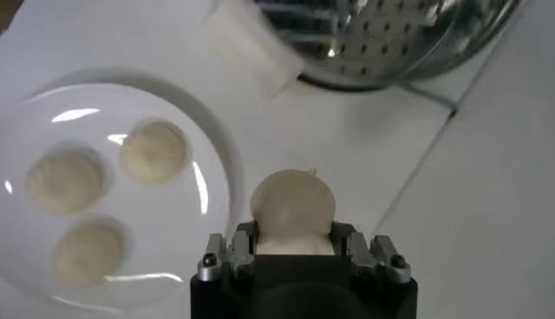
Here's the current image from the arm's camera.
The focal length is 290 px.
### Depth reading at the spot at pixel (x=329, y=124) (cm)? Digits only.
46.3

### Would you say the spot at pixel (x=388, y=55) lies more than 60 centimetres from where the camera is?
No.

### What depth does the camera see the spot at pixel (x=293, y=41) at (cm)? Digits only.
28.9

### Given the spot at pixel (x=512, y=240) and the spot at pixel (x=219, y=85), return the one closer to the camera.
spot at pixel (x=219, y=85)

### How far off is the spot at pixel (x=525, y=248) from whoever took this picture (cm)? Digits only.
58.4

